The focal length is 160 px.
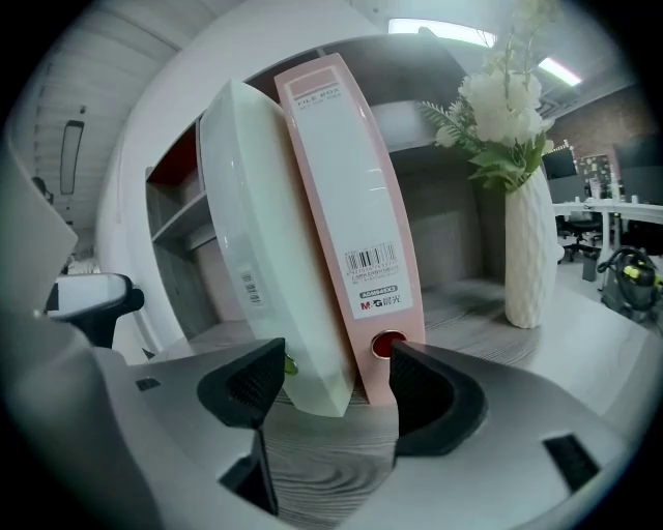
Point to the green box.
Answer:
[260, 259]

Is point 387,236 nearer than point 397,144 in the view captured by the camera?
Yes

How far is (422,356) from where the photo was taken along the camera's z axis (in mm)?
63

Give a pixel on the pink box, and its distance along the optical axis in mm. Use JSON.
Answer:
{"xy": [352, 228], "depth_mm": 95}

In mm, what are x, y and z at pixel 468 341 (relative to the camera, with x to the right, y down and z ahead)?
(180, 100, 154)

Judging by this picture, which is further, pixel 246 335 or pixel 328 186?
pixel 246 335

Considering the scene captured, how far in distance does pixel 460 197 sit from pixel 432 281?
0.20 m

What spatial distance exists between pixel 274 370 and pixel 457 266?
1.343ft

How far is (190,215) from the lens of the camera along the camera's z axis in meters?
0.30

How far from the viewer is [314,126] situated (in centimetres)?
8.4

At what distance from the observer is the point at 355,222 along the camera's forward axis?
0.09 metres

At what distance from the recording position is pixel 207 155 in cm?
9.2

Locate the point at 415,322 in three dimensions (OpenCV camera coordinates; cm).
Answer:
(6.1, 4.1, 10.2)

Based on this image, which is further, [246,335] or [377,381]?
[246,335]

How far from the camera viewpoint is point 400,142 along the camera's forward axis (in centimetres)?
17.5

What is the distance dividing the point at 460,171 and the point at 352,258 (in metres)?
0.36

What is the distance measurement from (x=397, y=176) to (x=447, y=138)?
0.16 meters

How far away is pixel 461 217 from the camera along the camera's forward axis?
0.29 metres

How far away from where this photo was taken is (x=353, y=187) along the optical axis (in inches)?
3.52
